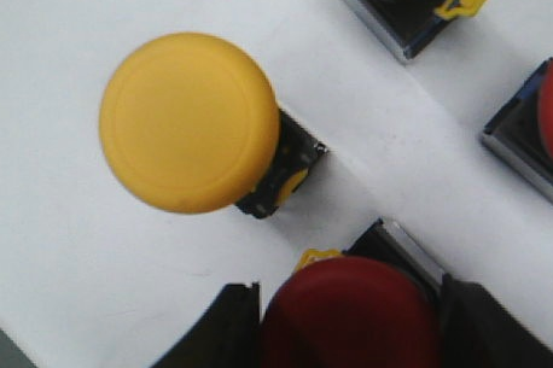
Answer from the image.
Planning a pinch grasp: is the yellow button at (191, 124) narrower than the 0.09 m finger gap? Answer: yes
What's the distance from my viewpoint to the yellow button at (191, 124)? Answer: 0.12 m
